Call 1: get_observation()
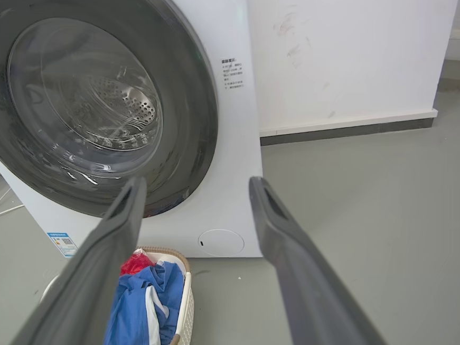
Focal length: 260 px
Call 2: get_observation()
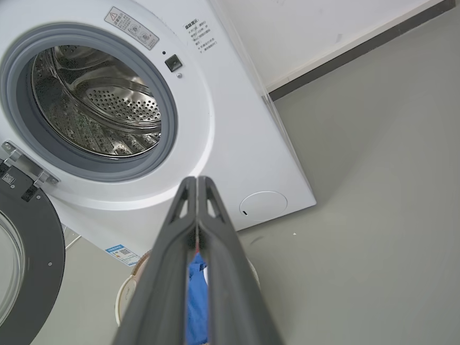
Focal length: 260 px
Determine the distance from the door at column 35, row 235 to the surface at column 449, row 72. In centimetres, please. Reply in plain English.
Best guess: 113.9 centimetres.

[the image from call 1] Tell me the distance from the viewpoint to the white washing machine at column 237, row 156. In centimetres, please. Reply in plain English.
Somewhere near 50.0 centimetres.

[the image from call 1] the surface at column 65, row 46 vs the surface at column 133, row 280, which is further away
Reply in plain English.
The surface at column 133, row 280 is farther.

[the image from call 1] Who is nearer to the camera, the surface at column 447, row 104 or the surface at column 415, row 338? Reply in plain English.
The surface at column 415, row 338 is in front.

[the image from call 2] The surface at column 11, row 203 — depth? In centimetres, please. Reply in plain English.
About 47.8 centimetres.

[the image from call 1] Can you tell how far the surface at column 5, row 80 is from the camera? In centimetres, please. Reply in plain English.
Estimated at 42.0 centimetres.

